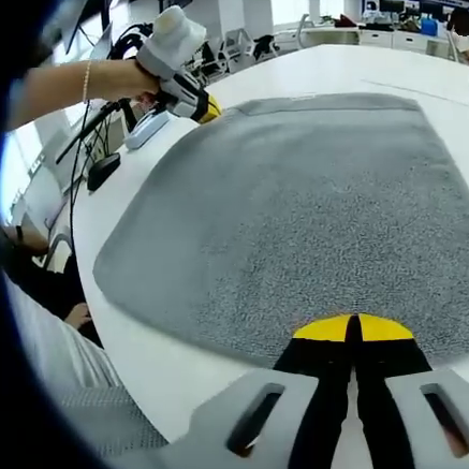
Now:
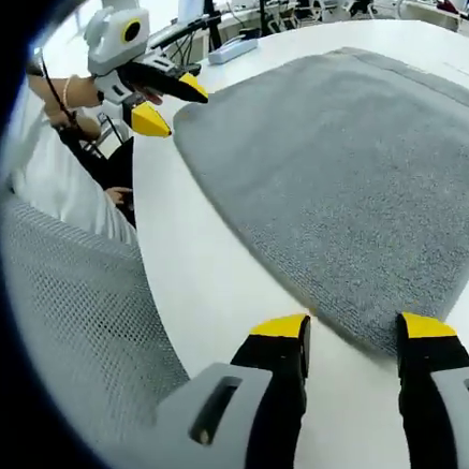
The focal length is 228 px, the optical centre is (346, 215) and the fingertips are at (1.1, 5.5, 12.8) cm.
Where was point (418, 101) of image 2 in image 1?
[328, 127]
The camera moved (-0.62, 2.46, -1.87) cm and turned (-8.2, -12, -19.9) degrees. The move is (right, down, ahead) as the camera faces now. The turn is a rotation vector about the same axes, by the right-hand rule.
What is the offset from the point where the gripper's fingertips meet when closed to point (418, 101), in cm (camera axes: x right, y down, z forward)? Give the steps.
In image 1: (328, 127)
Lens distortion: too large to triangulate
Estimated depth ≈ 25.2 cm
Right of the camera ≈ 9.0 cm
Down from the camera ≈ -14.4 cm
Offset = (right, down, depth) - fingertips = (9.0, -14.4, 25.2) - (1.1, 5.5, 12.8) = (7.9, -19.9, 12.4) cm
Between the fingers? no
